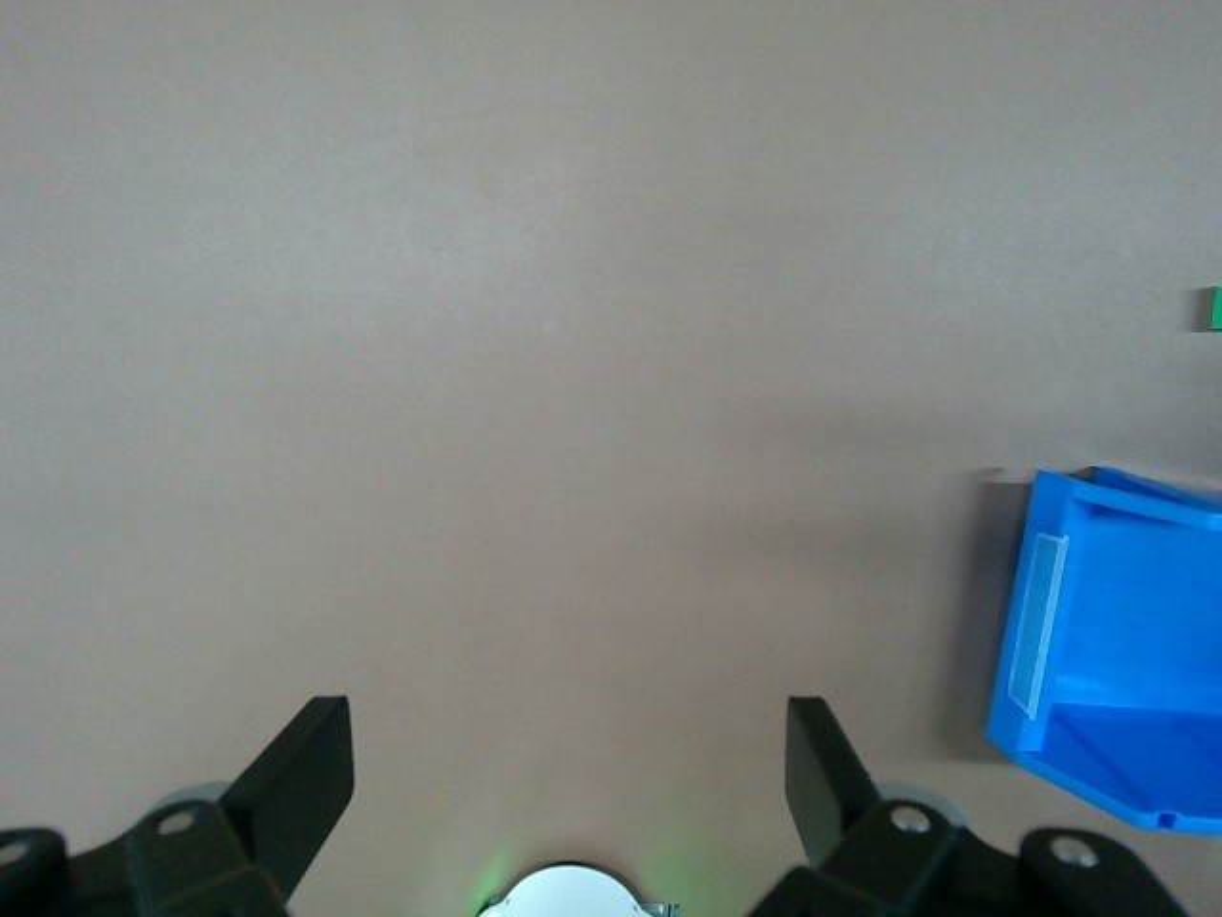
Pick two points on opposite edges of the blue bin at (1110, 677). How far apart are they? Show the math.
Real size ≈ 26.9 cm
Edges: (1104, 469), (1104, 809)
Size in pixels = 809 - 469 = 340 px
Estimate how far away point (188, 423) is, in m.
0.656
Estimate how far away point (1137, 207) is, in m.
0.588
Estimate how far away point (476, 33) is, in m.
0.583
